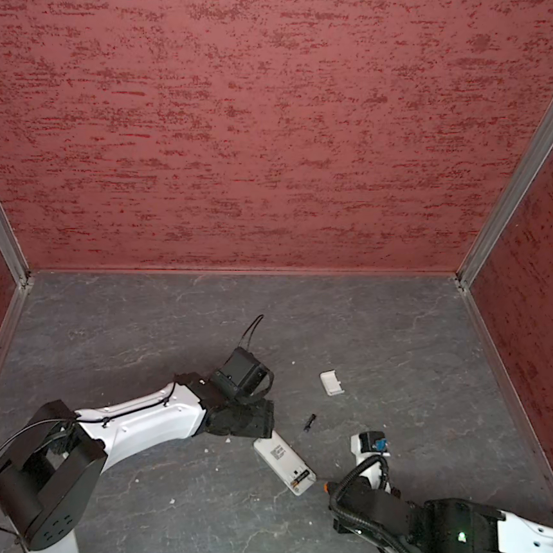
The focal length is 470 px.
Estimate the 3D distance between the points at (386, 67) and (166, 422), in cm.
75.7
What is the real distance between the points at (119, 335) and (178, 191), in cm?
36.7
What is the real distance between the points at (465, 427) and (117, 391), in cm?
73.7
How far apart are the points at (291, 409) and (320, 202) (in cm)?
48.5
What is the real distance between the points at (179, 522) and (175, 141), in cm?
74.8
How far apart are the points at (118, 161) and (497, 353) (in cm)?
100.7
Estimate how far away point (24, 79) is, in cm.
88.4
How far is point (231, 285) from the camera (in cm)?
121.5
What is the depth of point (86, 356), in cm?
107.0
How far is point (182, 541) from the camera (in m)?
0.819
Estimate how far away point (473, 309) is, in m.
1.238
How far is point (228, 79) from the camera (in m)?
0.877
